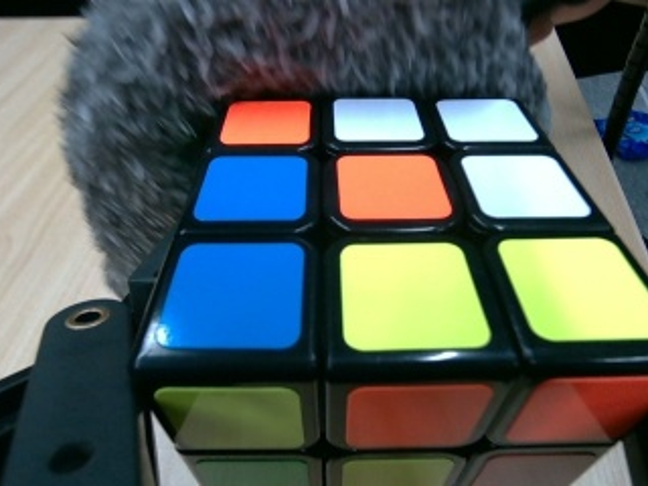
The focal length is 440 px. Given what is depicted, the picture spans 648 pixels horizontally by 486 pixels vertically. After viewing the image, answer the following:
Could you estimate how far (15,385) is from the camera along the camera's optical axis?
0.243 ft

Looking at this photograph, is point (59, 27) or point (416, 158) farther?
point (59, 27)

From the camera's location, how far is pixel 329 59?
0.10 m

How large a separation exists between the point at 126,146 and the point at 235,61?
0.108 feet

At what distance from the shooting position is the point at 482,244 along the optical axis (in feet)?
0.23

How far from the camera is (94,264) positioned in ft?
0.80

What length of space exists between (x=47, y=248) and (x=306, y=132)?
0.752 feet

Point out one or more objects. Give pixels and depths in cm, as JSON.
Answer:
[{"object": "puzzle cube", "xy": [412, 252], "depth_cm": 6.7}]

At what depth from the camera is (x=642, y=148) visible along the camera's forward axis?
118.1cm

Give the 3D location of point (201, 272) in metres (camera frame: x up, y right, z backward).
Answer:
(-0.004, -0.018, -0.065)

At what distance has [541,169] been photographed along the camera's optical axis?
0.08 metres

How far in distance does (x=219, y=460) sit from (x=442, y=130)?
7.4 cm

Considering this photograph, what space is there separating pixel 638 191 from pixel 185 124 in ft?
4.42

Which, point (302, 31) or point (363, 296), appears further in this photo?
point (302, 31)

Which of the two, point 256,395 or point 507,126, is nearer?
point 256,395

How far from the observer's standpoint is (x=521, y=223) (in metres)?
0.07

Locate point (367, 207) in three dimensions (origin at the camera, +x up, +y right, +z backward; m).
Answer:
(0.006, 0.007, -0.073)

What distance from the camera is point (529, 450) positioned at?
7.2 centimetres
